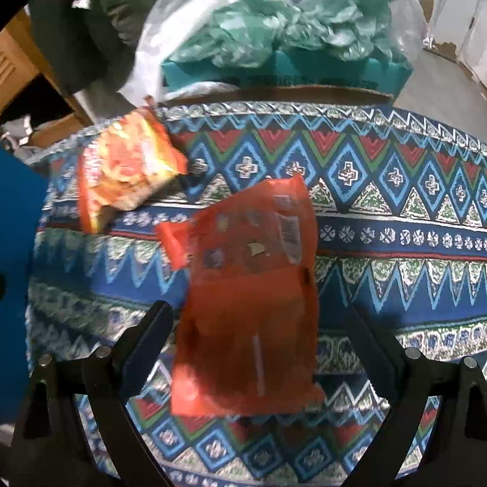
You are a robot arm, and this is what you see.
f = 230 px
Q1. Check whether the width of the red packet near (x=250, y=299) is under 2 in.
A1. no

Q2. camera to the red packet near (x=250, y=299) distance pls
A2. Maybe 11 cm.

